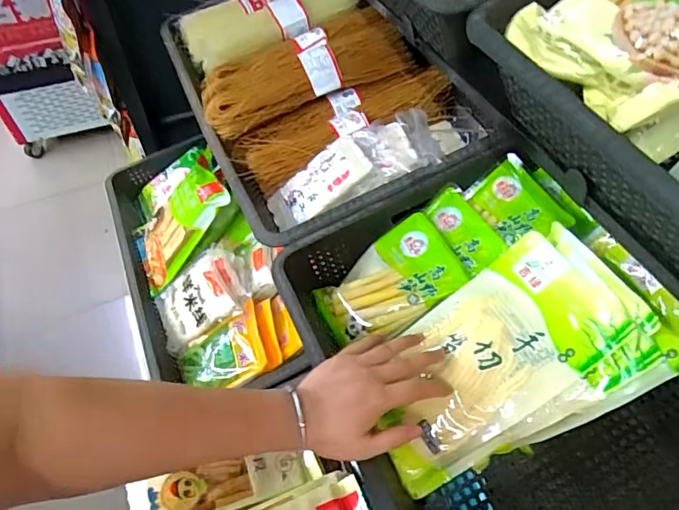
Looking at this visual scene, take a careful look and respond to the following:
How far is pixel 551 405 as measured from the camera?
1.496ft

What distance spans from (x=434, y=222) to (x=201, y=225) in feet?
1.385

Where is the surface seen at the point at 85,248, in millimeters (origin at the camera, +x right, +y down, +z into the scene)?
(-973, -24, 1899)

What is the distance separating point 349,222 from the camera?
1.925 feet

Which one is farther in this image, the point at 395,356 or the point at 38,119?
the point at 38,119

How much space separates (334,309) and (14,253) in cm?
178.3

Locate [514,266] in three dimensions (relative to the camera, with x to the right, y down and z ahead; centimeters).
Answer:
(18.9, 1.2, 51.5)

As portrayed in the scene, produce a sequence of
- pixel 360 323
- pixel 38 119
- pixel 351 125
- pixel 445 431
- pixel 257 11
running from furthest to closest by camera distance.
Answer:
pixel 38 119
pixel 257 11
pixel 351 125
pixel 360 323
pixel 445 431

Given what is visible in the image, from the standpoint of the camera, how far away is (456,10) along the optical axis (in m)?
0.415

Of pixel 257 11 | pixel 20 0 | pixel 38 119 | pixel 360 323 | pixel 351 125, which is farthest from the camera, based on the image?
pixel 38 119

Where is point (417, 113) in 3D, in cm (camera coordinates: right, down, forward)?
(11.4, -20.5, 69.2)

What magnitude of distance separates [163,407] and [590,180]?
38.4cm

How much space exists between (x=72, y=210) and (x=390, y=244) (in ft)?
5.469

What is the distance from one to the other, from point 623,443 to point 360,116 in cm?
53.3

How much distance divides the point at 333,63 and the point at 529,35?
1.245 ft

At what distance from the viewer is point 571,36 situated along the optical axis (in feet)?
1.168

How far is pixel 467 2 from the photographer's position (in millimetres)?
414

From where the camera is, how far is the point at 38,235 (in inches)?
74.09

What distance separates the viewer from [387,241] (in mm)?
601

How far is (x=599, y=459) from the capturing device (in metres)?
0.480

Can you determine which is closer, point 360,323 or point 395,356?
point 395,356

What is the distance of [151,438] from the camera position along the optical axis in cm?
37.0
